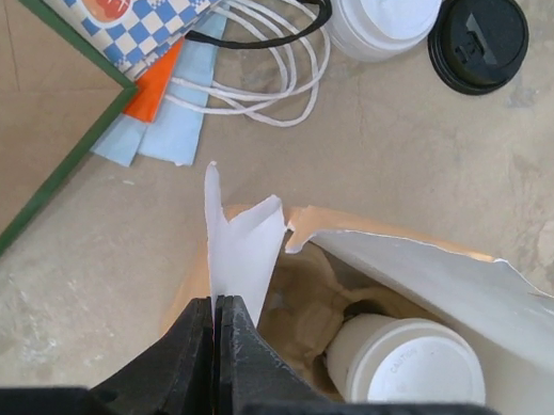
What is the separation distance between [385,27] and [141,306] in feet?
0.935

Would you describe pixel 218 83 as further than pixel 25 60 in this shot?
Yes

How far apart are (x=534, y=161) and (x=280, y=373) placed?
0.433 metres

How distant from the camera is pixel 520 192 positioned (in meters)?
0.438

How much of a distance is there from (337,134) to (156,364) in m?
0.329

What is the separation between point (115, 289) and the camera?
13.95 inches

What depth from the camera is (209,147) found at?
36.8 cm

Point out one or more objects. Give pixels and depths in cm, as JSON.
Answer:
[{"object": "white-lid cup", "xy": [406, 363], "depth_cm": 27.8}]

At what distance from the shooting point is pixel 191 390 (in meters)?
0.076

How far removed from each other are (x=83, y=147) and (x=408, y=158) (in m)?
0.267

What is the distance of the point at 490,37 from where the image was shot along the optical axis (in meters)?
0.407

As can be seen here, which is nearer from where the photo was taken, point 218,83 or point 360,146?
point 218,83

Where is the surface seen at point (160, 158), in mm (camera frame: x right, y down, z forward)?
(-92, -38, 355)

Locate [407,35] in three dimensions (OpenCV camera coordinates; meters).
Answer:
(0.097, -0.129, 0.358)

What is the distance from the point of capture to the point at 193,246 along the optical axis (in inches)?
14.48

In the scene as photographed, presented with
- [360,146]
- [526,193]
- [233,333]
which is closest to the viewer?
[233,333]

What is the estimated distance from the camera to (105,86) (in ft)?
0.994

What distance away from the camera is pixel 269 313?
1.174 feet
